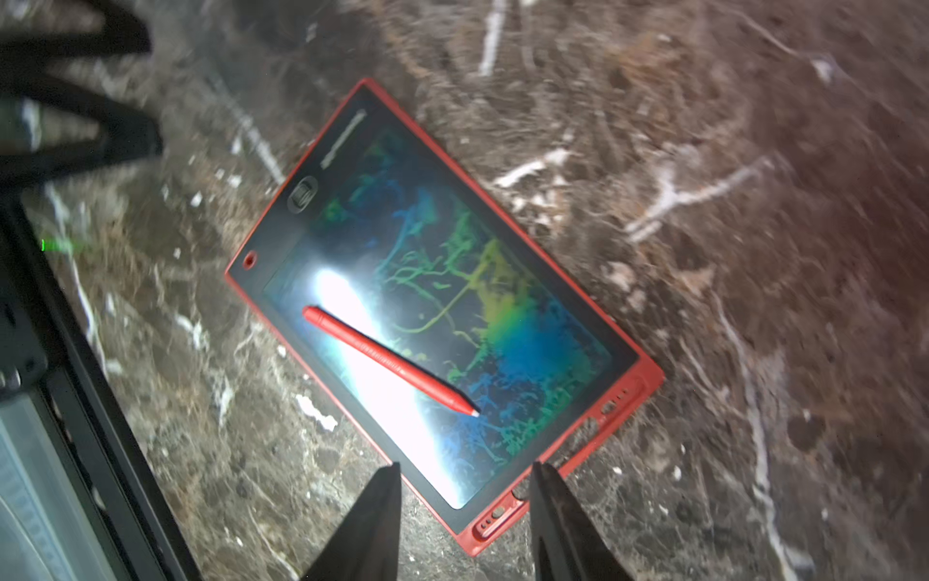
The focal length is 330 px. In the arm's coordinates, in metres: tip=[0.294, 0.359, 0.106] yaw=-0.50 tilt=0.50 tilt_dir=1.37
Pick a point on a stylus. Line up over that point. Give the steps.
Stylus: pixel (321, 319)
Spot straight below the gripper: (487, 396)
Error right in the picture ≈ -0.100 m
Error up in the picture ≈ 0.038 m
Picture right, in the arm's axes = (cos(yaw), sin(yaw)) = (cos(-0.50), sin(-0.50)) = (0.878, -0.479)
Picture up, in the arm's axes = (-sin(yaw), cos(yaw)) = (0.479, 0.878)
Move = error right · picture right + error up · picture up = -0.100 · (0.878, -0.479) + 0.038 · (0.479, 0.878) = (-0.070, 0.081) m
New position = tip + move = (0.294, 0.359) + (-0.070, 0.081) = (0.224, 0.440) m
Length of the move = √((-0.070)² + 0.081²) = 0.107 m
Already lined up (within 0.02 m)? 0.107 ≥ 0.02, so no
